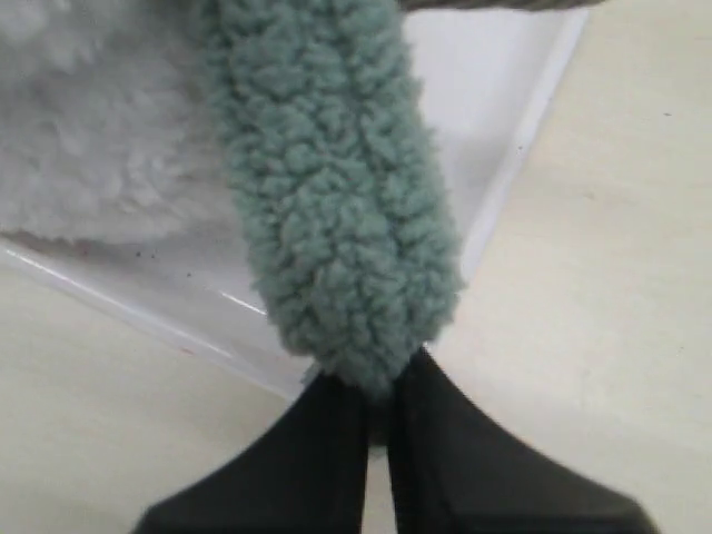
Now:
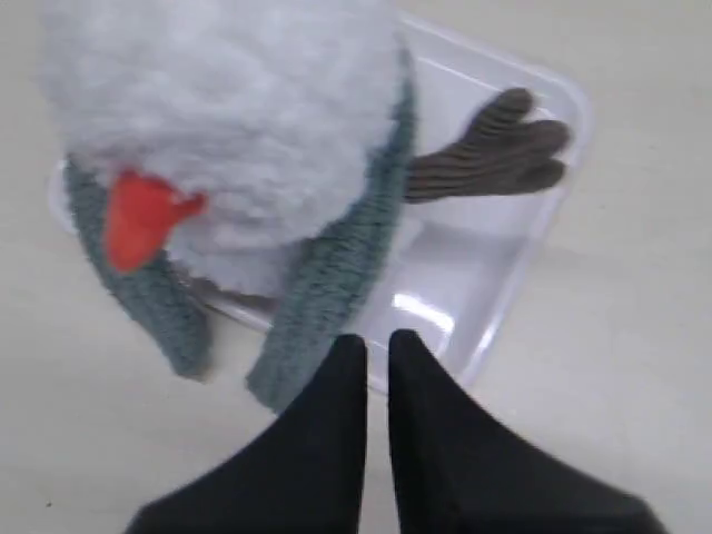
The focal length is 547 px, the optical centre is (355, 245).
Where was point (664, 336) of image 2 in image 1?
[652, 410]
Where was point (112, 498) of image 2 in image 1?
out of view
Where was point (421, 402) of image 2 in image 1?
on the gripper
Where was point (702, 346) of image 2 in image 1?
[701, 429]
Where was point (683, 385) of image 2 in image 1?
[668, 486]
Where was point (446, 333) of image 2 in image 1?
hidden
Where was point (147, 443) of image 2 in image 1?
out of view
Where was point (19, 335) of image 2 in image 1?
out of view
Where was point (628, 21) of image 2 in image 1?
out of view
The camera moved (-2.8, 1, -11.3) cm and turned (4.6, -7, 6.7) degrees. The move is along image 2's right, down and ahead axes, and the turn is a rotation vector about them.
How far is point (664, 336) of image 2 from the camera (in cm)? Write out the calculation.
Same point in image 1: (652, 410)
Lens distortion: small
With the camera's turn undone = (652, 410) rotated by (-4.6, 7, -6.7) degrees = (778, 431)
Parallax in x = 778 - 664 = 114 px
Pixels from centre = 778 - 355 = 423 px
Depth = (focal length * move right - pixels from centre * move ahead) / parallax = (547 * (-2.8) - 423 * (-11.3)) / 114 = (-1531.6 - (-4779.9)) / 114 = 3248.3 / 114 = 28.5 cm
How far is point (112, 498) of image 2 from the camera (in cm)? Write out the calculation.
Same point in image 1: out of view, so can't triangulate
Depth by eye ≈ 27.9 cm
